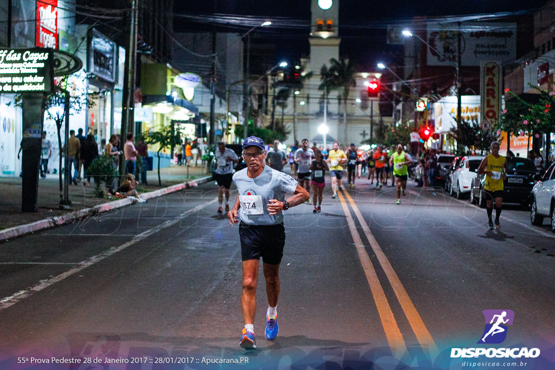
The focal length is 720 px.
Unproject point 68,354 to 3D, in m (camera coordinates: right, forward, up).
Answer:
(-1.61, 5.50, -1.30)

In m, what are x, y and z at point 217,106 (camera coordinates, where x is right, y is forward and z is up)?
(-5.47, 65.44, 7.18)

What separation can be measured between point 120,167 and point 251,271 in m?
17.7

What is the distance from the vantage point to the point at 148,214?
1764 cm

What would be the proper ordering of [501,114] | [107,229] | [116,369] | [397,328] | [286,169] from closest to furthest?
[116,369], [397,328], [107,229], [501,114], [286,169]

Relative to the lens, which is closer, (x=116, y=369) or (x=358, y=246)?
(x=116, y=369)

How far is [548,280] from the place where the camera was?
9.05m

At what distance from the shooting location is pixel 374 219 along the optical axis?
661 inches

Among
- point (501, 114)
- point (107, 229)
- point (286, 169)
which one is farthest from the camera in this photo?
point (286, 169)

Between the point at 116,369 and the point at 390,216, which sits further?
the point at 390,216

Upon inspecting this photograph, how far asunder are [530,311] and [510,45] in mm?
63282

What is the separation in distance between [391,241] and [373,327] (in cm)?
649

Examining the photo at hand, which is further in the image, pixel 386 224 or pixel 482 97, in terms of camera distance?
pixel 482 97

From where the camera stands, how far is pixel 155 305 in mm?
7301

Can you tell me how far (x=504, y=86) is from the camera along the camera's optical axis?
41219 mm

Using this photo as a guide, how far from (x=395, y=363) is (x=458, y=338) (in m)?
0.93

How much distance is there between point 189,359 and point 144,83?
3864 cm

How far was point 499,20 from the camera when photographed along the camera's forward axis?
6906 centimetres

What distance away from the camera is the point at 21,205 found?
16.6 meters

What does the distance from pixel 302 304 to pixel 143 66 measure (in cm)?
3696

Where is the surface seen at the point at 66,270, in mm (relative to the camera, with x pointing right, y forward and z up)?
(-2773, 9438, -1121)

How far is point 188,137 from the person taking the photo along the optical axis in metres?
57.3

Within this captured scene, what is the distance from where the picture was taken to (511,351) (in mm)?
5703
